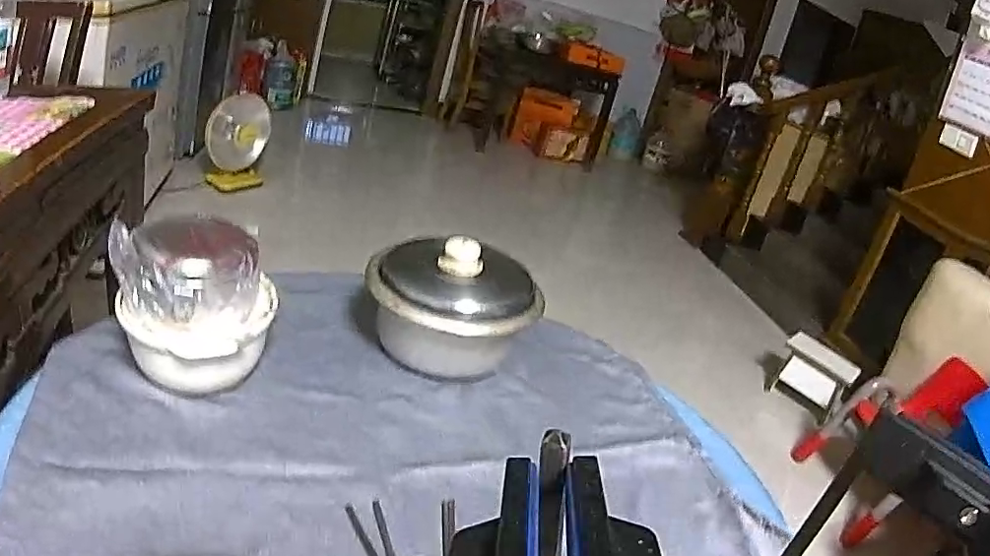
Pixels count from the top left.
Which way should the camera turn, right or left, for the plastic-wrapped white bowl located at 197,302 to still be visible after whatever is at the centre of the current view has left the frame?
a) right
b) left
b

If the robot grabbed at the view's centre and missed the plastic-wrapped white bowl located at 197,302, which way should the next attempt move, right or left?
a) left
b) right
a

